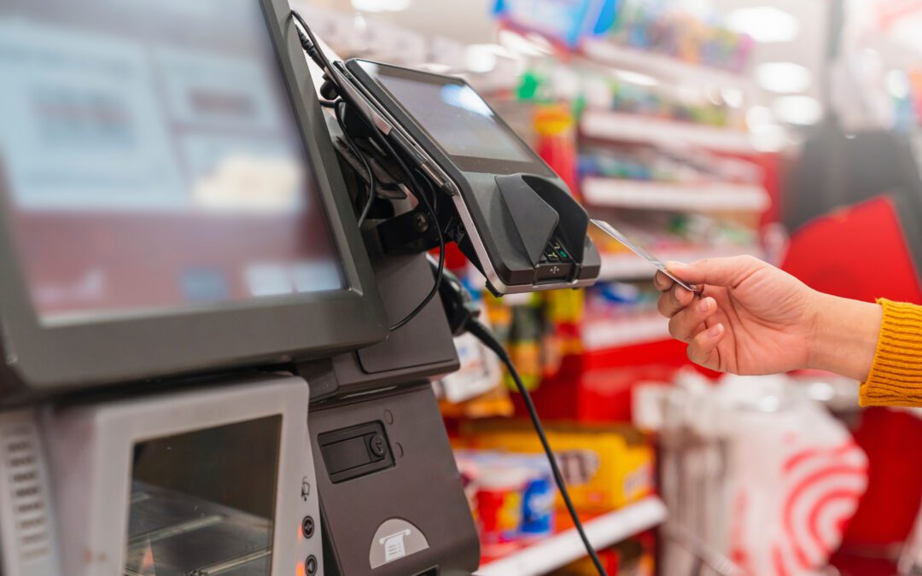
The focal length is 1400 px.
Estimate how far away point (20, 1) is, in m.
0.670
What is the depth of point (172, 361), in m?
0.674
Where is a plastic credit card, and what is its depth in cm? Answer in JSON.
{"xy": [644, 254], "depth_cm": 85.8}
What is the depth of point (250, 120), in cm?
75.8
